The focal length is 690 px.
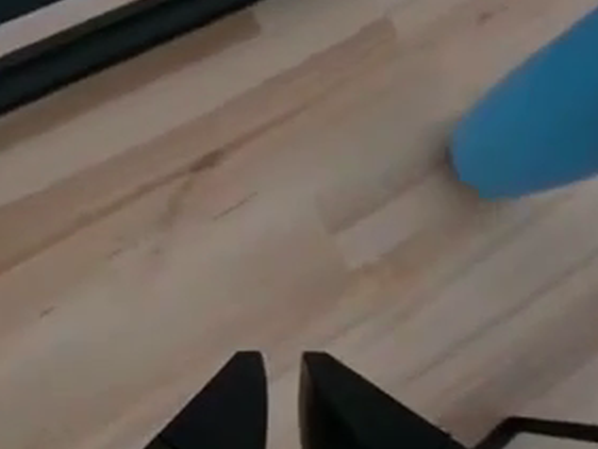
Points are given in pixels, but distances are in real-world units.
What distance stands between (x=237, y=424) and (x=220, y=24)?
0.333 meters

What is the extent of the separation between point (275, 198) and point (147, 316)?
93 mm

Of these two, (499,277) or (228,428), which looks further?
(499,277)

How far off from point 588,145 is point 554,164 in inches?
0.84

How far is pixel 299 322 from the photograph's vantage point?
36.1 centimetres

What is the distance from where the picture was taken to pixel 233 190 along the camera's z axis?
1.192 ft

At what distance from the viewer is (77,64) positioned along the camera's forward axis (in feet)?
1.103

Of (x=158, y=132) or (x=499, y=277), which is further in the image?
(x=499, y=277)

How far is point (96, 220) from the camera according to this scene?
33.3 centimetres

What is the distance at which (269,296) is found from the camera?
14.10 inches

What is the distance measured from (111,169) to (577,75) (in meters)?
0.224

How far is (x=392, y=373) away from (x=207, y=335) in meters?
0.105

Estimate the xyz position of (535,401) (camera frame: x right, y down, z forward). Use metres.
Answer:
(0.135, 0.102, 0.405)

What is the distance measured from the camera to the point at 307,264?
1.215 ft

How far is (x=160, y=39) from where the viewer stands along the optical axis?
361mm

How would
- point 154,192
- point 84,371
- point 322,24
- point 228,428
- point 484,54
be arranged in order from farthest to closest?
1. point 484,54
2. point 322,24
3. point 154,192
4. point 84,371
5. point 228,428

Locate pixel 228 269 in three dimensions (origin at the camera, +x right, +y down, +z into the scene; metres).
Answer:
(-0.037, 0.023, 0.353)

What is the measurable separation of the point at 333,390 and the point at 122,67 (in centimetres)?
30.0

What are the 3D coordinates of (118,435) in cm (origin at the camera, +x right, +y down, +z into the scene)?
(-8.6, 10.0, 31.5)

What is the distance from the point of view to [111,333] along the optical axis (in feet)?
1.062

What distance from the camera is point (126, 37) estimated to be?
1.143 ft

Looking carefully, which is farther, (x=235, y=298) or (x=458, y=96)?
(x=458, y=96)

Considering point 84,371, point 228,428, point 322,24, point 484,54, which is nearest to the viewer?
point 228,428
